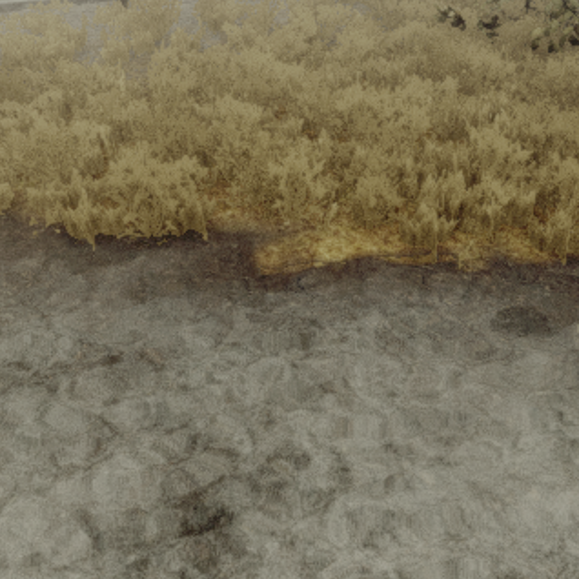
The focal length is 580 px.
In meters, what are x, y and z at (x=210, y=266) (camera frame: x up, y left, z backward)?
(0.19, 0.62, -4.46)

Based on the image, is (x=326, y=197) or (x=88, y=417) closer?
(x=88, y=417)

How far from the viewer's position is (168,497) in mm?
3164

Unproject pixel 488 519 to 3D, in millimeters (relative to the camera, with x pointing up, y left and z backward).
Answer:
(-1103, -954, -3264)

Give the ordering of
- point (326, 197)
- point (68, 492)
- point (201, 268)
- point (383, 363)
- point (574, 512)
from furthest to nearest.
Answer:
point (326, 197)
point (201, 268)
point (383, 363)
point (574, 512)
point (68, 492)

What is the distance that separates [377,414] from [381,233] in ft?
5.61

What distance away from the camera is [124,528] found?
303cm

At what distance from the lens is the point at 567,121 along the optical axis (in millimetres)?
5317

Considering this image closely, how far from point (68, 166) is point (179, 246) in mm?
1387

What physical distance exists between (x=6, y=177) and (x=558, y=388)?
4735 millimetres

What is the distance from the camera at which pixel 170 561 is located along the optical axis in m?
2.96

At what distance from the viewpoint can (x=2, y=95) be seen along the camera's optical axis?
19.0 ft

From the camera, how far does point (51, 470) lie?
322 centimetres

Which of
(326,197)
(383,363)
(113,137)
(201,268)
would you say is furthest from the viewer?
(113,137)

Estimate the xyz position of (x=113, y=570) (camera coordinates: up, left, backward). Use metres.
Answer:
(-1.30, 0.85, -2.90)

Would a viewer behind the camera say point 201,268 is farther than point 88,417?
Yes

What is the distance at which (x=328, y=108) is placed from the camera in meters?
5.79

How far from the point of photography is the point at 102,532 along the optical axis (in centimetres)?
301

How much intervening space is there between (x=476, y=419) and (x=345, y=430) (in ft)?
2.51

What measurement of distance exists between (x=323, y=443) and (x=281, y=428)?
0.25m

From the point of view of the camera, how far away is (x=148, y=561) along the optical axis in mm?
2948

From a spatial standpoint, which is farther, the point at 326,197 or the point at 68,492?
the point at 326,197

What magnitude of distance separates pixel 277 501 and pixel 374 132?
3482mm
